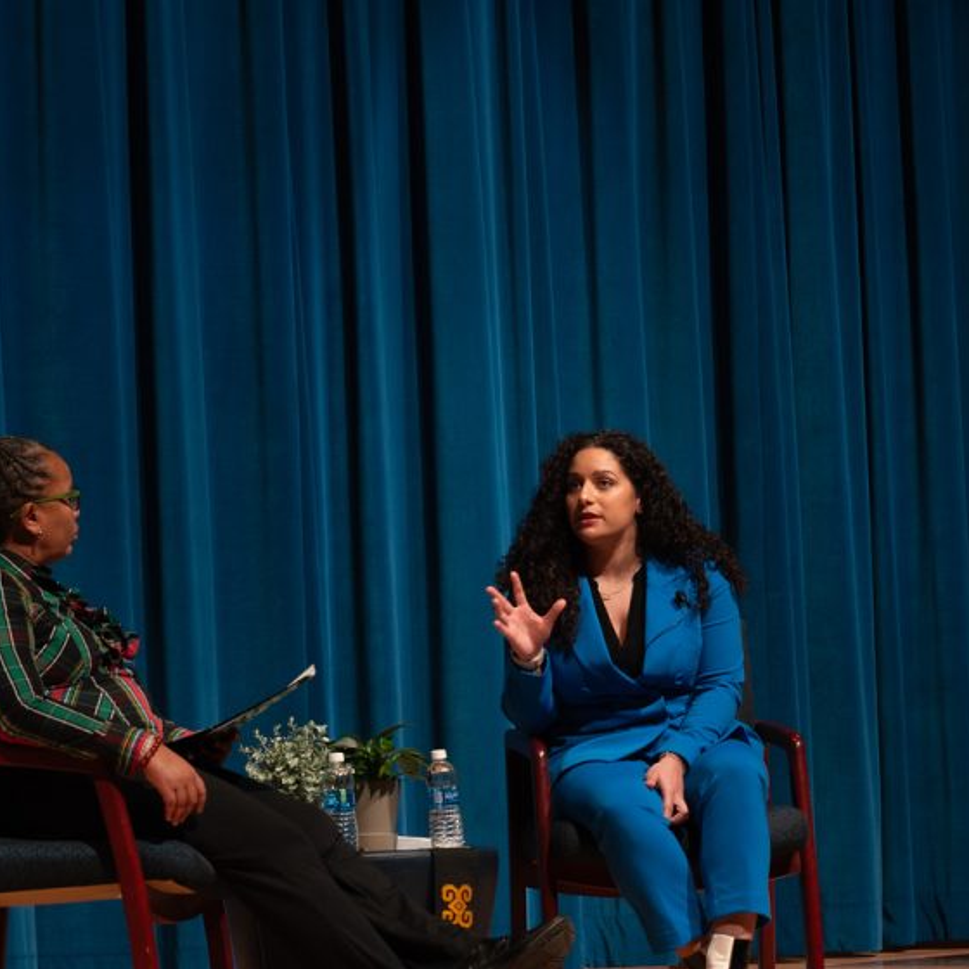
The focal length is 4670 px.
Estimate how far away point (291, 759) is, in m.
8.219
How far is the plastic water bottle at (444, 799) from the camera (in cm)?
881.2
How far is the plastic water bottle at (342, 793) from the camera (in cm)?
842.2
